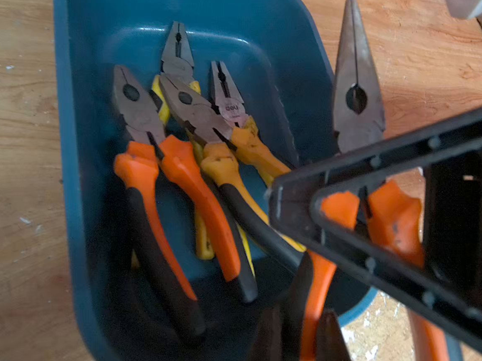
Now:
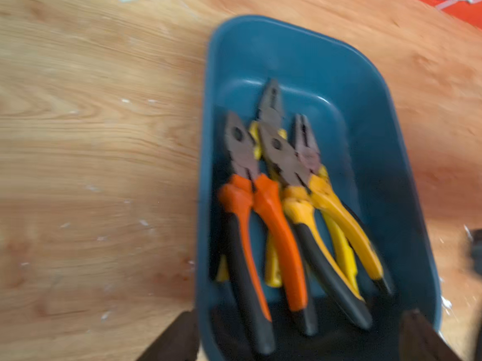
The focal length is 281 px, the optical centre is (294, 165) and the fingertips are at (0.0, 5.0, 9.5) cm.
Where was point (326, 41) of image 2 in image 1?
out of view
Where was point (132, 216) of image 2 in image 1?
[7, 215]
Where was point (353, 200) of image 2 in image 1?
[288, 149]
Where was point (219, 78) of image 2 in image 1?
[97, 26]
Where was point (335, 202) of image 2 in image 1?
[264, 153]
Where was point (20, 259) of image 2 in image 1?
out of view
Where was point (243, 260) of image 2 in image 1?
[154, 239]
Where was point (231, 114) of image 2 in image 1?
[119, 70]
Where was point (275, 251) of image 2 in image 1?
[202, 221]
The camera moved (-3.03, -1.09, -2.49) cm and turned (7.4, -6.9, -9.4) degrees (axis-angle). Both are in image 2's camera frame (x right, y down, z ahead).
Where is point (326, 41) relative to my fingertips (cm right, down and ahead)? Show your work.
In image 1: out of view, so can't triangulate
Estimated depth: about 25.6 cm
Right of the camera: about 2.9 cm
Down from the camera: about -10.6 cm
From the fingertips = (right, down, depth) - fingertips = (2.9, -10.6, 25.6) - (0.0, 5.0, 9.5) = (2.9, -15.6, 16.1) cm
Would closing now pinch that exact spot? no
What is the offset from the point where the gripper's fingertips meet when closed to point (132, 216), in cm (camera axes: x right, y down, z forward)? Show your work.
In image 1: (7, 215)
Lens distortion: small
Without the rotation = (7, 215) rotated by (-7.4, 6.9, 9.4) degrees = (58, 204)
Disparity in x = 58 - 132 = -74 px
Pixels from centre = 58 - 294 = -236 px
Depth = (focal length * move right - pixels from centre * move ahead) / disparity = (281 * (-3.03) - (-236) * (-2.49)) / (-74) = (-851.43 - 587.64) / (-74) = -1439.07 / (-74) = 19.4 cm
Right of the camera: about -11.2 cm
Down from the camera: about 3.3 cm
From the fingertips = (right, down, depth) - fingertips = (-11.2, 3.3, 19.4) - (0.0, 5.0, 9.5) = (-11.2, -1.7, 9.9) cm
Would closing now pinch that exact spot? no
